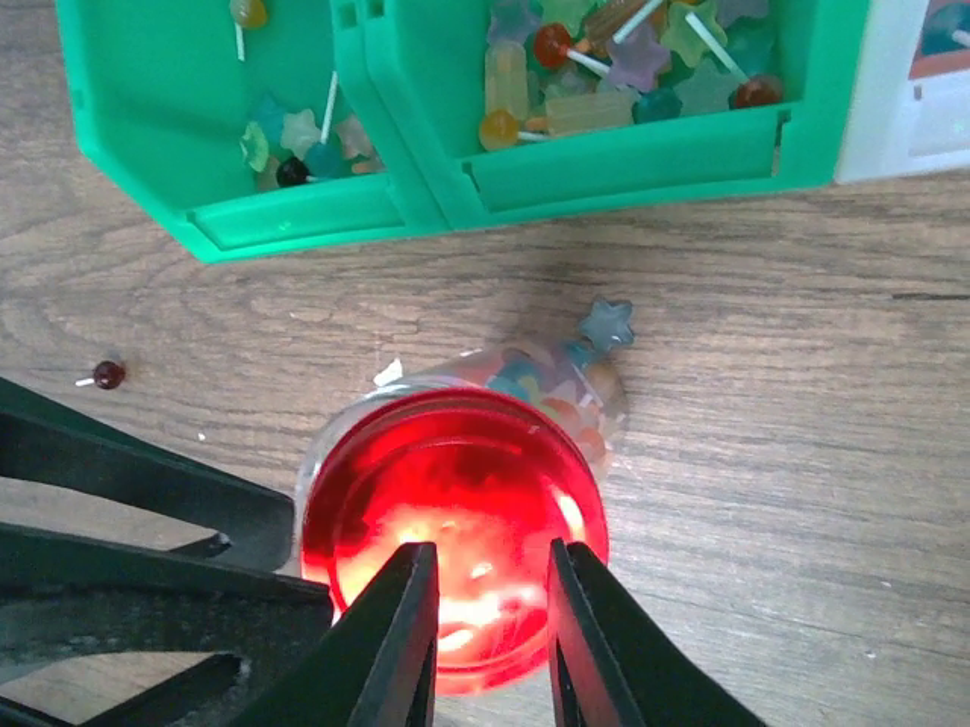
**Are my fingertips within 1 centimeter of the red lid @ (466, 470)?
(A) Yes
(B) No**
(B)

